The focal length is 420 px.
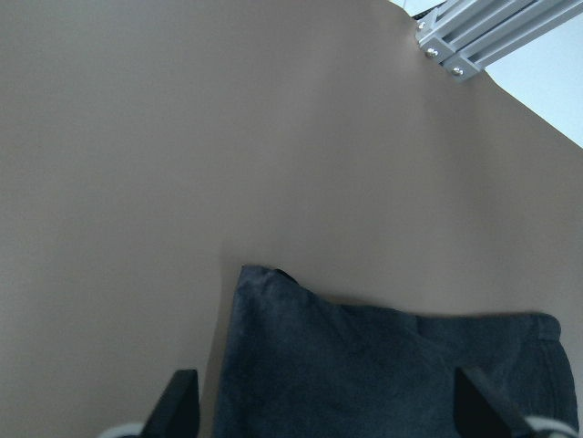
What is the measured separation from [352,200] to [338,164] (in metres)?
0.03

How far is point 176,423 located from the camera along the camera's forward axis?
114mm

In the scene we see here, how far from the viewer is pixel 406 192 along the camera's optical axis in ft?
1.14

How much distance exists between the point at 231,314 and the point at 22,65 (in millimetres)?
186

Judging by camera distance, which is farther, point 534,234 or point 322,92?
point 534,234

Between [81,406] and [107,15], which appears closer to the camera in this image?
[81,406]

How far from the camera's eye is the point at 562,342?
15.31 inches

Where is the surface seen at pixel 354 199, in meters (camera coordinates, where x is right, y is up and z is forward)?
(0.048, 0.017, 0.322)

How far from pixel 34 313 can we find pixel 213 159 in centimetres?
13.4

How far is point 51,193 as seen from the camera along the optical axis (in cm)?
22.8

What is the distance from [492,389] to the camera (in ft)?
0.40

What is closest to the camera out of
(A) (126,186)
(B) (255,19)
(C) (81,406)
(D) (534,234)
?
(C) (81,406)

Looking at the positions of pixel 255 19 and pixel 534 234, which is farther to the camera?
pixel 534 234

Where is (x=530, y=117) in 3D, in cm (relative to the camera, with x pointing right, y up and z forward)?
(25.4, 11.1, 45.0)

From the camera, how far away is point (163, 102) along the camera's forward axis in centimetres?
27.1

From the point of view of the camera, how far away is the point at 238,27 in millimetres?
311

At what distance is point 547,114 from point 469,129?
12.5cm

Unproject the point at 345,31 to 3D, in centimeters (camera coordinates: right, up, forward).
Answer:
(4.5, 15.9, 35.5)

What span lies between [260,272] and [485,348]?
0.19 metres

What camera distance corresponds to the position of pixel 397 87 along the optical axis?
36.9 cm

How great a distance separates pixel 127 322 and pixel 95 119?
11.9 centimetres

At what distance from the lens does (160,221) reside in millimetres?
250

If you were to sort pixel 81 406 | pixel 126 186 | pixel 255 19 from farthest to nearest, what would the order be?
pixel 255 19 → pixel 126 186 → pixel 81 406
